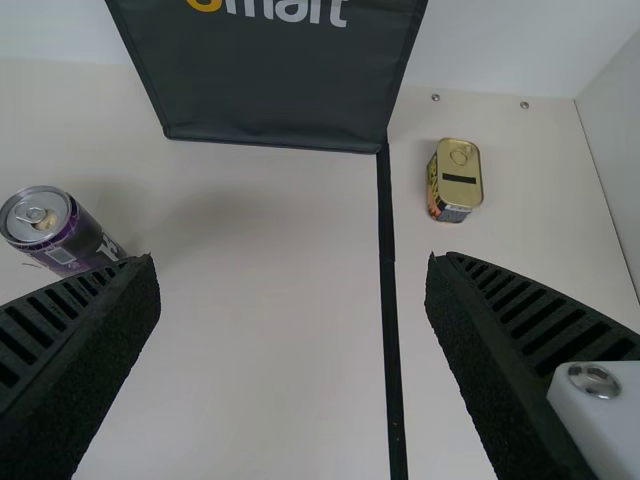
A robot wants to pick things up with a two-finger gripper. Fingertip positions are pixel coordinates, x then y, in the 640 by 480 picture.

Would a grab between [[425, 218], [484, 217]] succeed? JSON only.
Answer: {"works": false, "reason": "off_balance"}

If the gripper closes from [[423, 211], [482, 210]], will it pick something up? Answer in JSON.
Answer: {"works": true}

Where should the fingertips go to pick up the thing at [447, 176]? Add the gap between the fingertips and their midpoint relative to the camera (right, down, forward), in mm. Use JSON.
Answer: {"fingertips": [[422, 205], [480, 213]], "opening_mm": 74, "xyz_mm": [164, -38, 493]}

